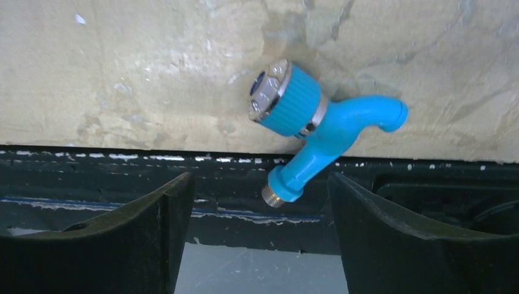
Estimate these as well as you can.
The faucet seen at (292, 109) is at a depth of 135 mm.
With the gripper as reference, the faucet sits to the right.
